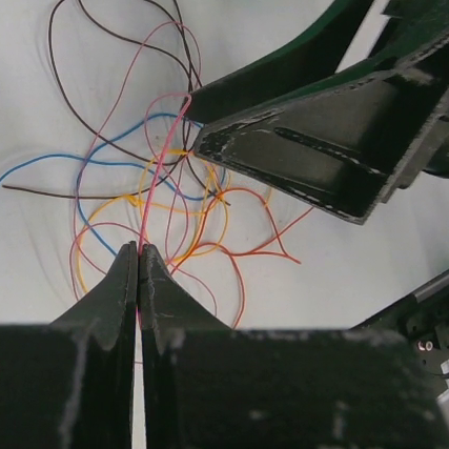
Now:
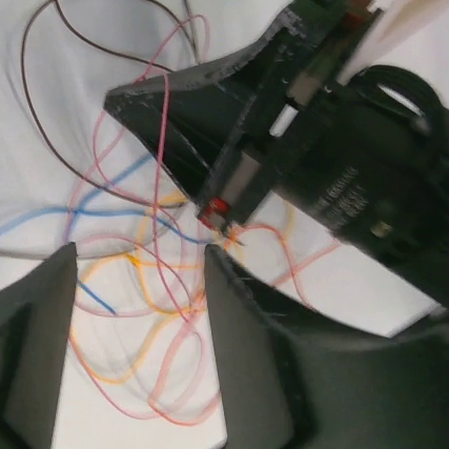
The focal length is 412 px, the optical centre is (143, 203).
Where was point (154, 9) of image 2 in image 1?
[151, 8]
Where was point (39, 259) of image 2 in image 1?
[53, 196]
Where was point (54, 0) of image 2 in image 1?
out of view
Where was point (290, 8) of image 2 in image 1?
moved
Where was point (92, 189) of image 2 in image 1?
[100, 143]
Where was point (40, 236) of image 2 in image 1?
[54, 177]
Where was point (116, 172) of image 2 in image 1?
[119, 132]
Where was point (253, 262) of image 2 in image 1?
[240, 223]
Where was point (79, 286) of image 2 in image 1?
[86, 227]
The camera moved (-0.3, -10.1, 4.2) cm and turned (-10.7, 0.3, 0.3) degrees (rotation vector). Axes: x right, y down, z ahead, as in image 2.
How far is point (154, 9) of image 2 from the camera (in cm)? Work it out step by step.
Same point in image 1: (151, 8)
Lens distortion: small
Without the rotation = (151, 8) rotated by (10.7, -0.3, -0.3) degrees = (148, -97)
Parallax in y = -97 - 9 = -106 px
Pixels from centre = -97 - 203 = -300 px
Depth = (focal length × move down - pixels from centre × move ahead) / parallax = (412 × (-10.1) - (-300) × 4.2) / (-106) = (-4161.2 - (-1260)) / (-106) = -2901.2 / (-106) = 27.4 cm
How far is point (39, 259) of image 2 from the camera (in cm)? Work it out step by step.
Same point in image 1: (53, 196)
Lens distortion: small
Without the rotation = (53, 196) rotated by (10.7, -0.3, -0.3) degrees = (49, 118)
Parallax in y = 118 - 259 = -141 px
Pixels from centre = 118 - 203 = -85 px
Depth = (focal length × move down - pixels from centre × move ahead) / parallax = (412 × (-10.1) - (-85) × 4.2) / (-141) = (-4161.2 - (-357)) / (-141) = -3804.2 / (-141) = 27.0 cm
